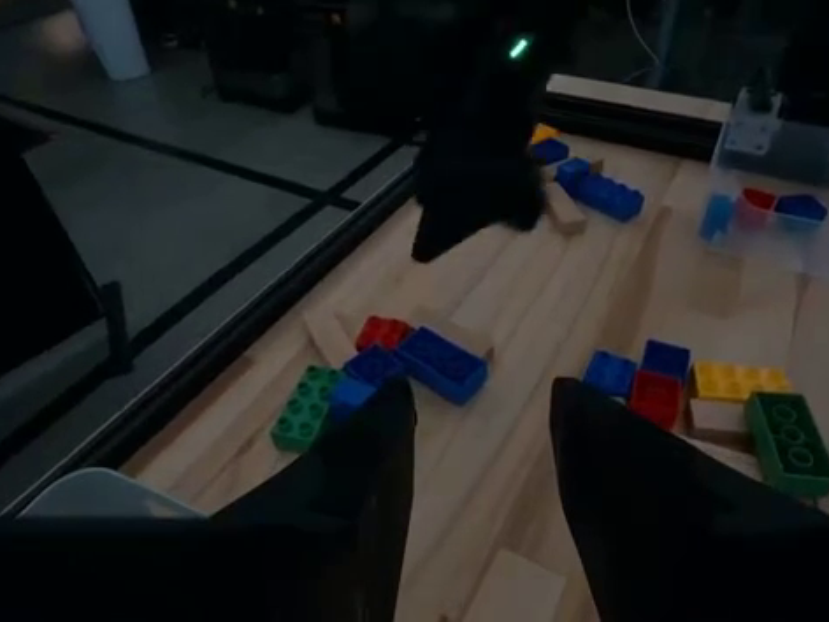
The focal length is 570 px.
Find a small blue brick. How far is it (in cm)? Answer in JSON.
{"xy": [666, 359], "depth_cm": 41.5}
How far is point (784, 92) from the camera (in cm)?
59.9
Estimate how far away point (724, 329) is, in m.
0.466
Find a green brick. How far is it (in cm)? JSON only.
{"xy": [798, 471], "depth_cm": 32.9}
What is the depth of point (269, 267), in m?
1.926
